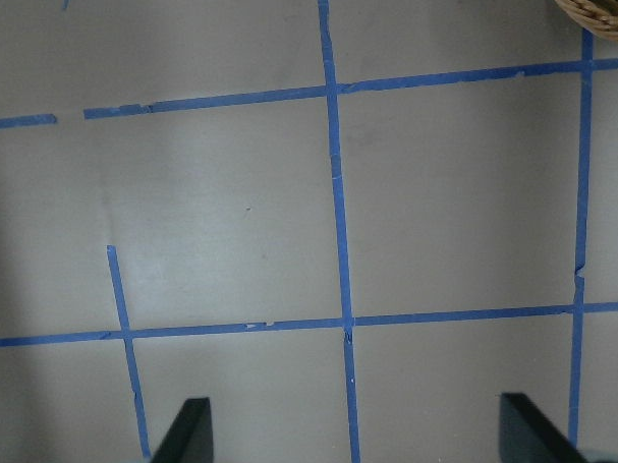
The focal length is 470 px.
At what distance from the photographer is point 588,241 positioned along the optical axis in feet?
1.51

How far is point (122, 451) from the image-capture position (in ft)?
1.84

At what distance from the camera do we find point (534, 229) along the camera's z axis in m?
0.46

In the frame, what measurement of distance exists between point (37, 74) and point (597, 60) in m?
0.54

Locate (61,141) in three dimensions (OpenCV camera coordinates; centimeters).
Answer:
(-25.3, -9.2, 48.8)

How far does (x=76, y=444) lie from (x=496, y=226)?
1.774ft

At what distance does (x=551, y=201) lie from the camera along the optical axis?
0.46 meters

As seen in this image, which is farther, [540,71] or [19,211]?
[19,211]

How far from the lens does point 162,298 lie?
0.52m

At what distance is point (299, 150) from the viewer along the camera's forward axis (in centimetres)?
46.8

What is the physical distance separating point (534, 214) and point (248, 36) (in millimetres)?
327

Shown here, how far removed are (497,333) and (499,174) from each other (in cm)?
16.7

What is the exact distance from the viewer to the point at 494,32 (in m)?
0.43

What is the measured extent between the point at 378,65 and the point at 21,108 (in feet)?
1.18

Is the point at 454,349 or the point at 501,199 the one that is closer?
the point at 501,199

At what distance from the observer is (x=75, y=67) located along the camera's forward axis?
1.544 ft

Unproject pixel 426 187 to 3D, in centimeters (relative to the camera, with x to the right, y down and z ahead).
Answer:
(11.6, -4.4, 46.5)

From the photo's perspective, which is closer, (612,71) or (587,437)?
(612,71)

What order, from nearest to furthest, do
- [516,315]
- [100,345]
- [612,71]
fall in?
[612,71], [516,315], [100,345]

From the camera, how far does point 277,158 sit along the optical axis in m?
0.47

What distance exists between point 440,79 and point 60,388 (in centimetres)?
53.6

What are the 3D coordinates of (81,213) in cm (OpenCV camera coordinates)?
(-23.9, -1.9, 50.2)

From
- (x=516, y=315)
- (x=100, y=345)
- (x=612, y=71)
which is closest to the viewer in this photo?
(x=612, y=71)
